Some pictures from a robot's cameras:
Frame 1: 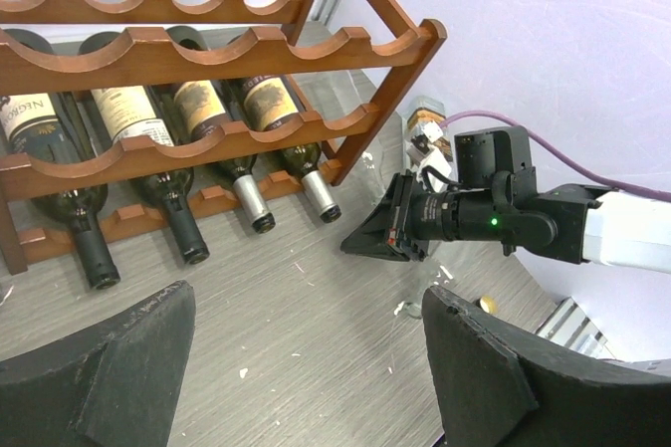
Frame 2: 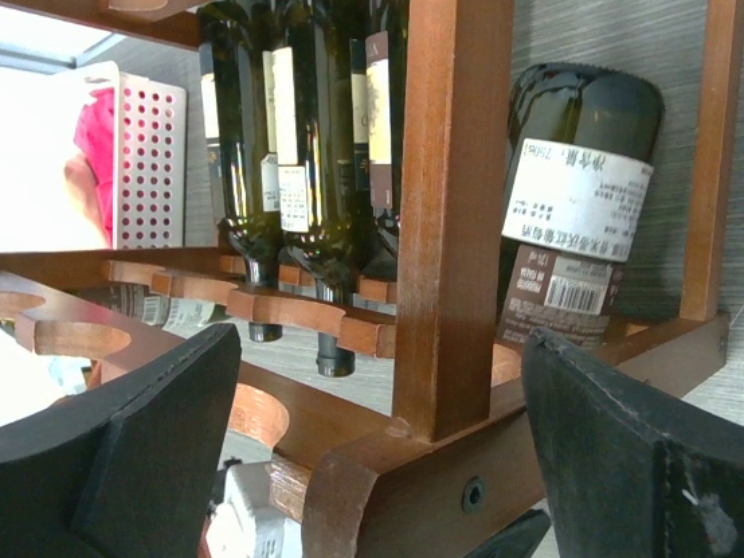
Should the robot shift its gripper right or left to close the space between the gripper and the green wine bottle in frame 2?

right

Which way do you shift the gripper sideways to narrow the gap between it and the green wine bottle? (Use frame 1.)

left

